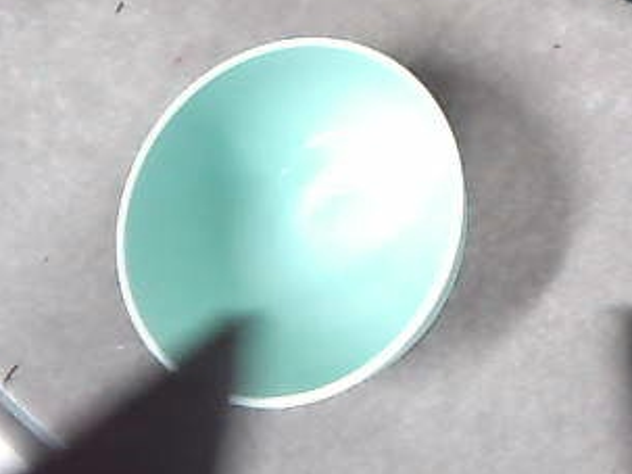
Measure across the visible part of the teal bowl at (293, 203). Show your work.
Real size ≈ 12.2 cm
Edge pixels: (290, 40), (290, 406)
Size in the image = 406 - 40 = 366 px
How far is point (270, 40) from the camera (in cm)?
39.2
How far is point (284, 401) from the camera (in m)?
0.287
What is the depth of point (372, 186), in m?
0.357
